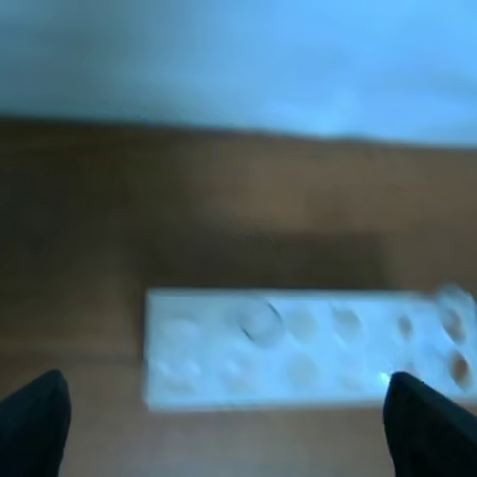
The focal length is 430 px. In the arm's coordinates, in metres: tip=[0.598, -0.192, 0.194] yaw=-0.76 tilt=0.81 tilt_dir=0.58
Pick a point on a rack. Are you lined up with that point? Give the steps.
Rack: at (319, 347)
Going straight down, the gripper lands at: (183, 386)
Error right in the image ≈ 0.068 m
Error up in the image ≈ 0.020 m
Image right, in the arm's axes = (cos(yaw), sin(yaw)) = (cos(-0.76), sin(-0.76)) = (0.725, -0.689)
Image up, in the arm's axes = (-sin(yaw), cos(yaw)) = (0.689, 0.725)
Move = error right · image right + error up · image up = 0.068 · (0.725, -0.689) + 0.020 · (0.689, 0.725) = (0.063, -0.032) m
Target = tip + move = (0.598, -0.192) + (0.063, -0.032) = (0.661, -0.224) m
Length of the move = √(0.063² + (-0.032)²) = 0.071 m
Lined up (within 0.02 m)? 0.071 ≥ 0.02, so no
